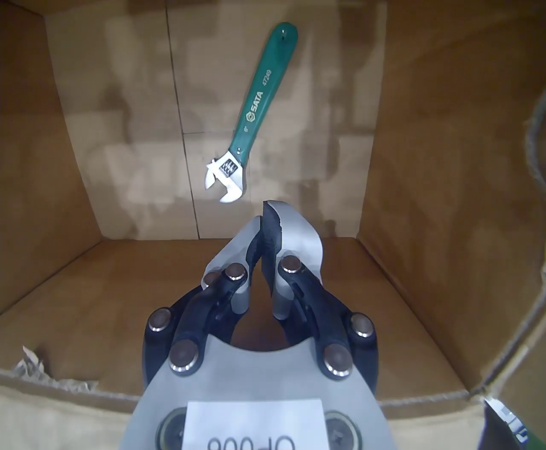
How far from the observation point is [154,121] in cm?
45.3

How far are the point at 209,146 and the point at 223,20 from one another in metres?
0.250

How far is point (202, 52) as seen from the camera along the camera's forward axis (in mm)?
404

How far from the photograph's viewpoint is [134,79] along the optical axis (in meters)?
0.424

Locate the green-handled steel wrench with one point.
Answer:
(251,115)

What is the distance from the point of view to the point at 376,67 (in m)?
0.411

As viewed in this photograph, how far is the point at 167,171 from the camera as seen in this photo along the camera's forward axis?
1.613 ft

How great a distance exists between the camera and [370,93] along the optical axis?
430 mm

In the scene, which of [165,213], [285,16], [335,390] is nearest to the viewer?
[335,390]

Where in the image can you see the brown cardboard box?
(447, 169)

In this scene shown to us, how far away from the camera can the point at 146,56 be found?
0.410 meters

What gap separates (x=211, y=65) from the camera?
412 mm

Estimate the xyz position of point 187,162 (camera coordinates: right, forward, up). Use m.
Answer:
(-0.188, 0.484, 0.131)

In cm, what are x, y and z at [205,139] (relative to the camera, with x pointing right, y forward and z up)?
(-13.8, 46.4, 17.6)

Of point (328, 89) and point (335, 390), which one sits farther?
point (328, 89)

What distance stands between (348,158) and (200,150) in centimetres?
35.0

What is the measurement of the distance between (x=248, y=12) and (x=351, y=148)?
0.353 m

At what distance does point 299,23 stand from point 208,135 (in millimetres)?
294

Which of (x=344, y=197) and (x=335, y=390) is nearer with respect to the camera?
(x=335, y=390)
